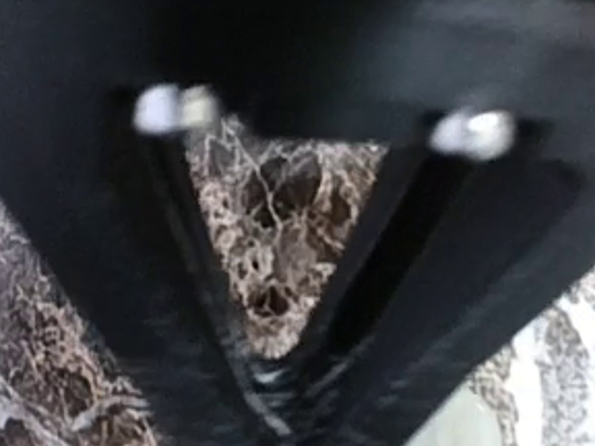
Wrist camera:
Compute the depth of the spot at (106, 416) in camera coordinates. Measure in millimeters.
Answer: 136mm
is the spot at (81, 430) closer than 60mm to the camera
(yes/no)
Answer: no
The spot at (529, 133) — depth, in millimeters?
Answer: 38mm
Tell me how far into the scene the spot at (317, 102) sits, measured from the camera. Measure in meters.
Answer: 0.036m
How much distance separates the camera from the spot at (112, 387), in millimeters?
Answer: 138mm
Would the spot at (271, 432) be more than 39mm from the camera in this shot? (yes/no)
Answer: yes
